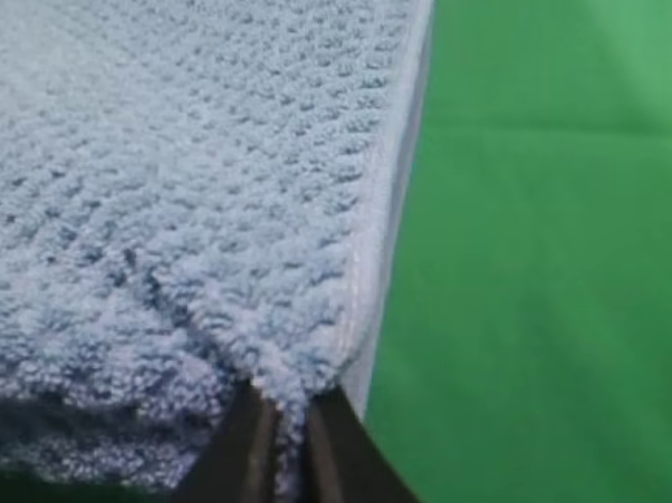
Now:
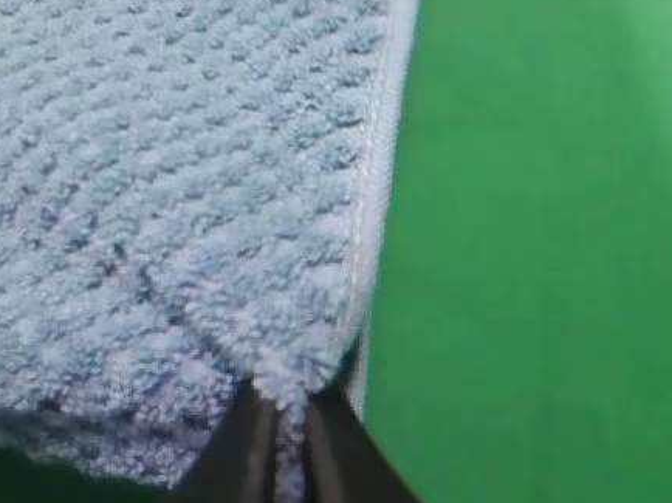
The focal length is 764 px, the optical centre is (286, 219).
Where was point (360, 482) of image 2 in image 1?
on the gripper
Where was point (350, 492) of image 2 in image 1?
on the gripper
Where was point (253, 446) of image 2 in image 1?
on the gripper
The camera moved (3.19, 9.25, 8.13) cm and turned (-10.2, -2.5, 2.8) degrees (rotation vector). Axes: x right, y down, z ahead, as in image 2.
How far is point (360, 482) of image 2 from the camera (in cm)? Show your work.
Match in image 1: it moves with the camera, so can't triangulate
Depth by eye ≈ 8.8 cm
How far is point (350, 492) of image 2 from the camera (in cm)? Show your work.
Match in image 1: it moves with the camera, so can't triangulate
Depth by eye ≈ 8.6 cm
